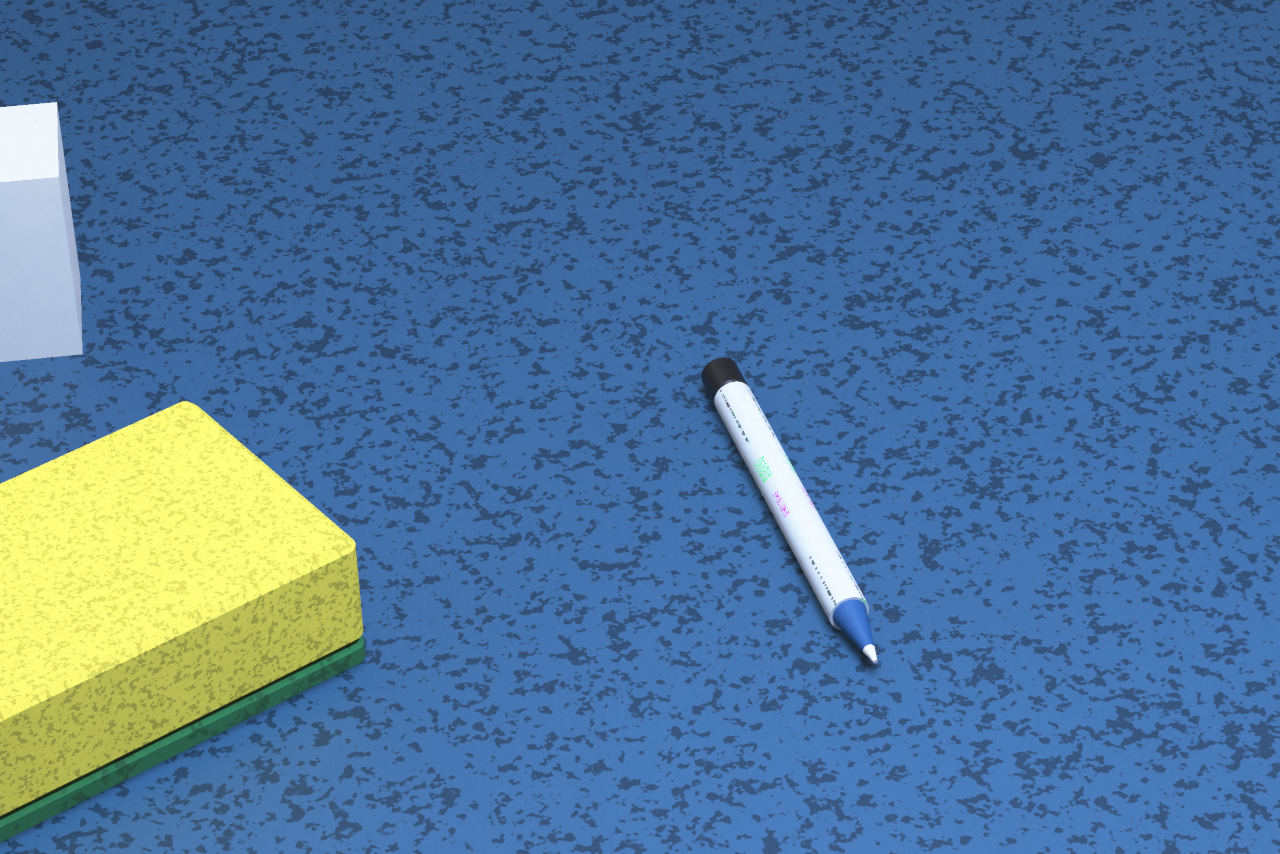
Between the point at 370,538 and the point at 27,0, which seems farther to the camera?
the point at 27,0

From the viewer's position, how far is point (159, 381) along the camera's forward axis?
3.340 feet

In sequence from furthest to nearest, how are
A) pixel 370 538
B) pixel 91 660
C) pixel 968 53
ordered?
1. pixel 968 53
2. pixel 370 538
3. pixel 91 660

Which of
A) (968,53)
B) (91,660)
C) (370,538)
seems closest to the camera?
(91,660)

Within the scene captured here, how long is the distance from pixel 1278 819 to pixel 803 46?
32.3 centimetres

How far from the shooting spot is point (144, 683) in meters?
0.89

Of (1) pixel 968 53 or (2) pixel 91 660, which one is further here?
(1) pixel 968 53

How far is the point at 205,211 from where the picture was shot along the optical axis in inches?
42.36

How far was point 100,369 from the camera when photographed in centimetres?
102.3

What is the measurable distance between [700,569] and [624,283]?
0.377 feet

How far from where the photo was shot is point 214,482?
0.93 metres

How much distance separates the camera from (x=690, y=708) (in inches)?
36.07

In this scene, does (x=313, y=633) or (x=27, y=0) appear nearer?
(x=313, y=633)

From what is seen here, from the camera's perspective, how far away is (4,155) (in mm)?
1004

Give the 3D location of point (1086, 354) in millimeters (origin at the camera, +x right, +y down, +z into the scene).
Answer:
(108, -18, 1016)

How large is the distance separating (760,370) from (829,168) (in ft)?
0.29

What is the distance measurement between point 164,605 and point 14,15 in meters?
0.31

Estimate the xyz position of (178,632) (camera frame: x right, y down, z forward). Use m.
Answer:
(-0.098, 0.044, 0.890)

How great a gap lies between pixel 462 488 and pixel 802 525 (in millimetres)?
84

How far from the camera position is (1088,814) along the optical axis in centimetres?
88.5

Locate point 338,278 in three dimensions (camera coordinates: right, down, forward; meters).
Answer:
(-0.076, -0.037, 1.050)

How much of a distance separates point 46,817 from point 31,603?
1.80 inches

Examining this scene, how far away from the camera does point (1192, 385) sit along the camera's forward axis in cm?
100.5
